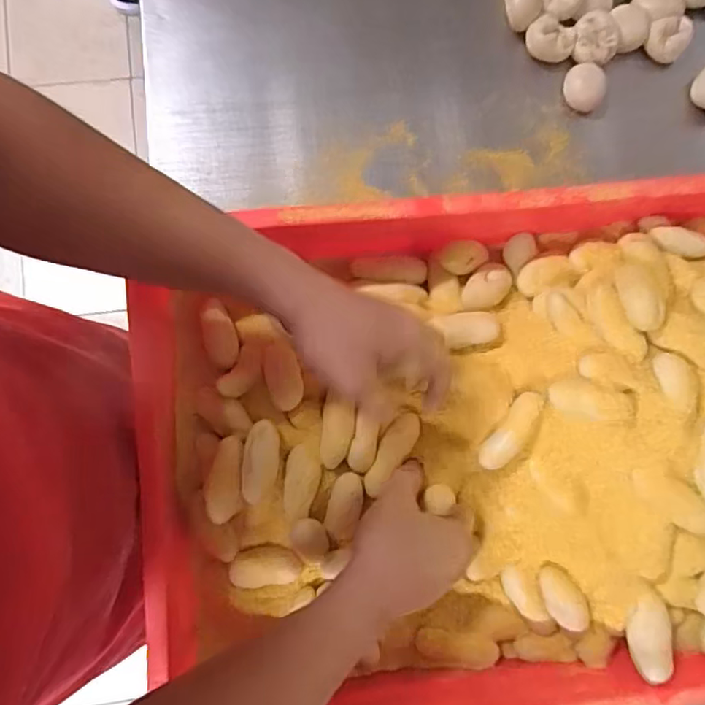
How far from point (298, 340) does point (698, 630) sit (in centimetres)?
41.6

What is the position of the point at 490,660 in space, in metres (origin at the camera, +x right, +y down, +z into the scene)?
(0.120, 0.269, 0.490)

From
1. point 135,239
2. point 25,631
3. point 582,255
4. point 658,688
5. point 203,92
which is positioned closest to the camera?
point 25,631

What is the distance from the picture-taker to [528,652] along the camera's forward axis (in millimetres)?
495

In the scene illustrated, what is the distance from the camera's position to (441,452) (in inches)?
19.80

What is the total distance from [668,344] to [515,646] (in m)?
0.29

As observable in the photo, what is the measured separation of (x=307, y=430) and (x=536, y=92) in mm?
432

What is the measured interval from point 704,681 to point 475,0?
69.2 cm

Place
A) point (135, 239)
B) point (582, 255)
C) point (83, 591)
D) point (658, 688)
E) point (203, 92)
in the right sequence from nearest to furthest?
1. point (83, 591)
2. point (135, 239)
3. point (658, 688)
4. point (582, 255)
5. point (203, 92)

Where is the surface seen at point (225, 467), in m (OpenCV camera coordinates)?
(-0.107, 0.097, 0.472)

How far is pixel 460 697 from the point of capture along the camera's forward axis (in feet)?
1.46

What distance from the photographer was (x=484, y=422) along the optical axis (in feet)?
1.61

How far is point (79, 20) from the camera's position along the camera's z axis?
56.16 inches

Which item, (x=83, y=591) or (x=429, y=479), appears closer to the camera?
(x=83, y=591)

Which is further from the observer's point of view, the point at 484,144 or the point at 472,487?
the point at 484,144

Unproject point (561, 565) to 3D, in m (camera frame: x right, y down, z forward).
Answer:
(0.177, 0.181, 0.475)

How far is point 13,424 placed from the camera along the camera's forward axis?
0.26m

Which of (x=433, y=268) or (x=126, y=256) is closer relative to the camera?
(x=126, y=256)

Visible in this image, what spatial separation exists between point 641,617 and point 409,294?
0.34 m

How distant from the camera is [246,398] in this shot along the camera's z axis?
0.50 meters

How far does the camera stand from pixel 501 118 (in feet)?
1.94

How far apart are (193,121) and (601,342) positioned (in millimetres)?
455

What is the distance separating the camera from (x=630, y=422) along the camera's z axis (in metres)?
0.44
